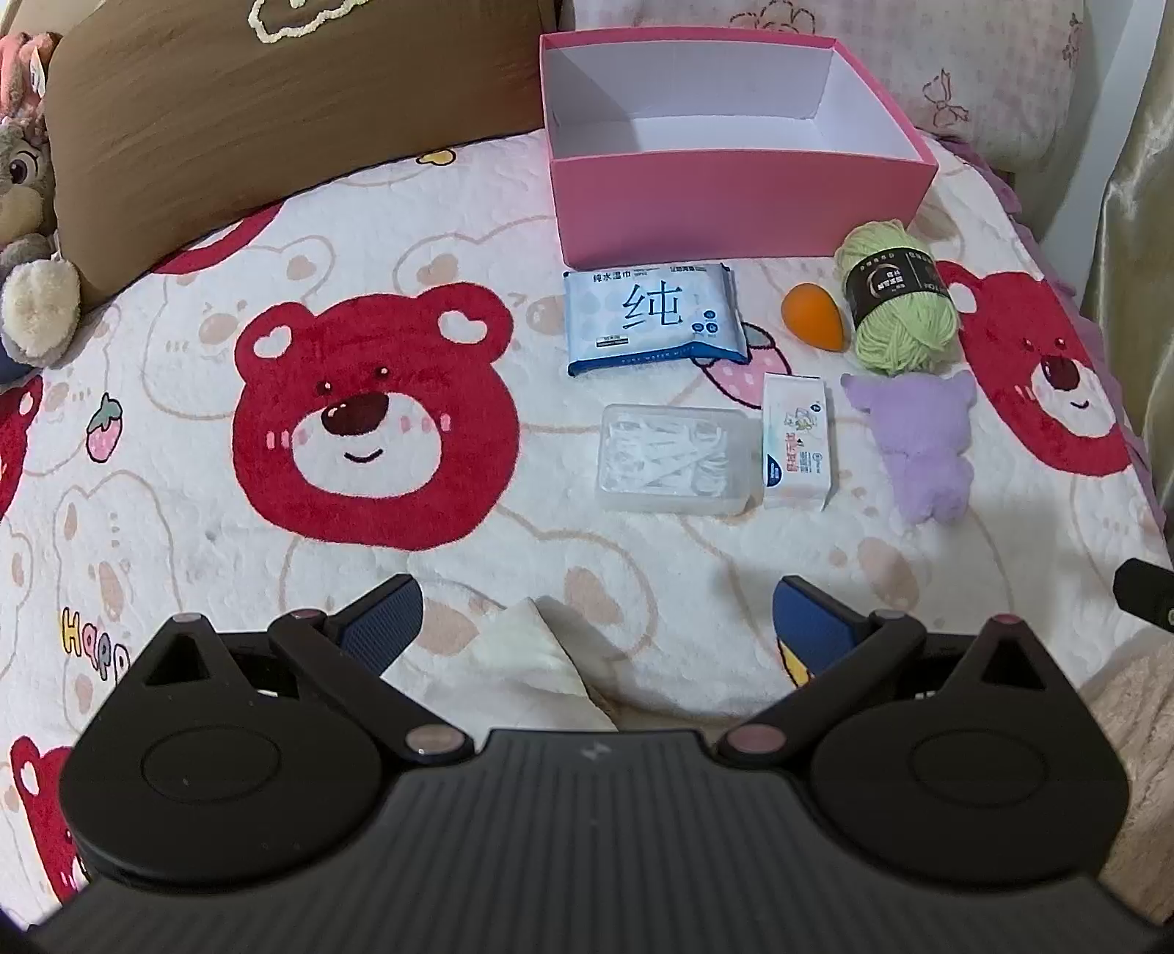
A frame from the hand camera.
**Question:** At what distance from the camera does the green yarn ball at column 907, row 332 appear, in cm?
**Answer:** 30.0 centimeters.

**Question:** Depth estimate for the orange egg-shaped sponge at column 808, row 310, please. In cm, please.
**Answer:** 33.9 centimeters.

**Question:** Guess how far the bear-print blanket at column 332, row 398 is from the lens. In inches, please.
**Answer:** 14.4 inches.

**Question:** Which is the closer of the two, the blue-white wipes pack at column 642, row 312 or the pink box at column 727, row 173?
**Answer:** The pink box.

